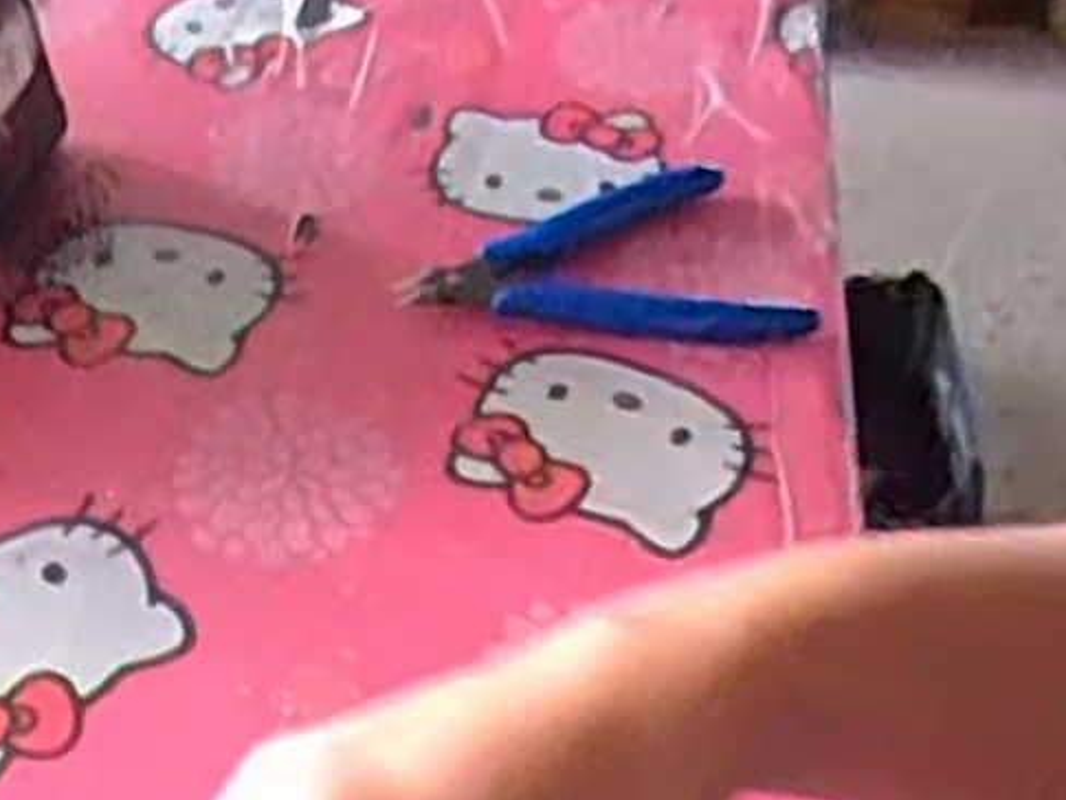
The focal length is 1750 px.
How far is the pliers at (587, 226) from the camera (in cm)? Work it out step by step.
Edge pixels: (410, 289), (819, 315)
Real size parallel to the image plane: about 13.2 cm
Size in pixels = sqrt((819 - 410)^2 + (315 - 289)^2) = 410 px
Depth = focal length * real size / size in pixels = 1750 * 13.2 / 410 = 56.3 cm
